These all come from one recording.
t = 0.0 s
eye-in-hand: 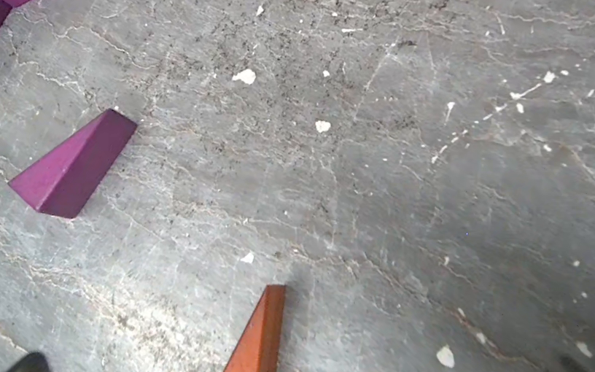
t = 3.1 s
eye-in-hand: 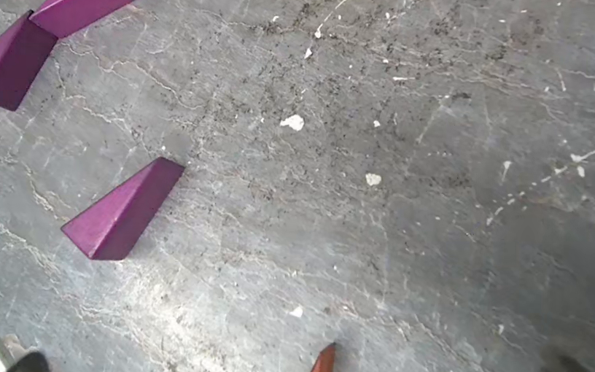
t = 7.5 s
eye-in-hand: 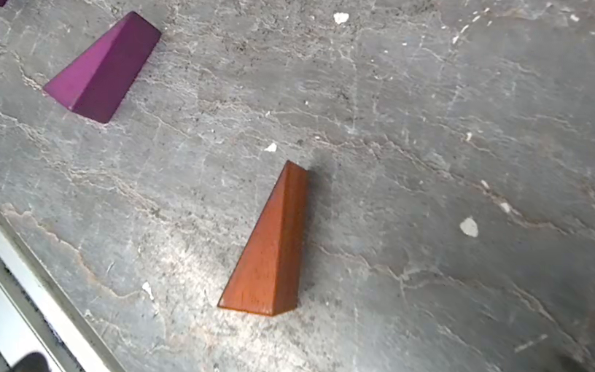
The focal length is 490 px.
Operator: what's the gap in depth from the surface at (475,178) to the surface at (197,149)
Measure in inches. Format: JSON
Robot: {"estimate_in": 1.7}
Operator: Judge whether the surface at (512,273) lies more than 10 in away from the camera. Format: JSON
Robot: {"estimate": false}
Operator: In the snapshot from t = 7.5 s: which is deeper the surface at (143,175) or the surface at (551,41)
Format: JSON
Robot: {"estimate": "surface at (143,175)"}
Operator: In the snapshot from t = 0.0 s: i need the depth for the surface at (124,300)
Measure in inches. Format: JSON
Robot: {"estimate_in": 10.3}
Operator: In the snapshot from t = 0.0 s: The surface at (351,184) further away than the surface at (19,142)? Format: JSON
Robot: {"estimate": false}
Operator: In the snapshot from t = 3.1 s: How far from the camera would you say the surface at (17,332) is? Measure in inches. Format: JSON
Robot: {"estimate_in": 11.4}
